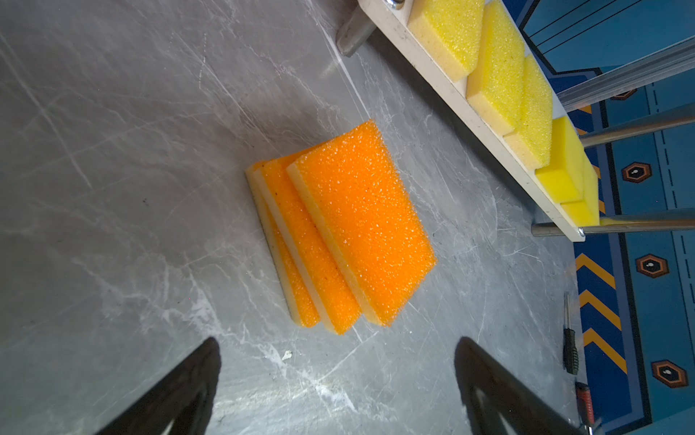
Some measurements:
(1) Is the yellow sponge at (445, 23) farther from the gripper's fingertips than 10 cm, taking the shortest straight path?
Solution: Yes.
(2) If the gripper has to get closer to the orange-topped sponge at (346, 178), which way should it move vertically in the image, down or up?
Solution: Up.
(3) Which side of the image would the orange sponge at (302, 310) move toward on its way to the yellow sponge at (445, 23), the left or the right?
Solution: Right.
